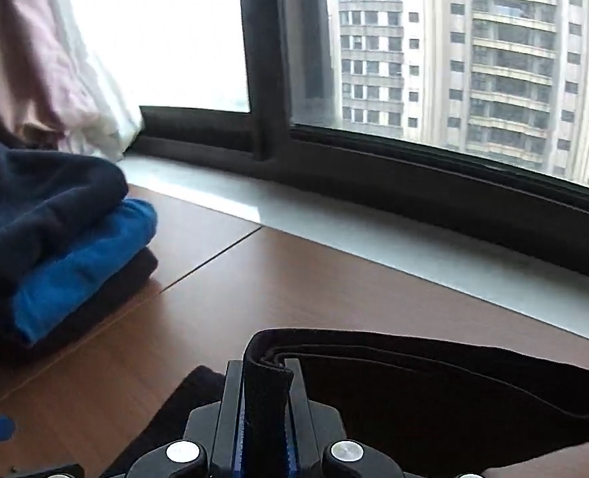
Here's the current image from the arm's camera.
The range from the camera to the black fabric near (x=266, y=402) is 9.9 cm.
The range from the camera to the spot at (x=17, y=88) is 67.3 cm.
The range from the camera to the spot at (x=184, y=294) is 42.6 cm.
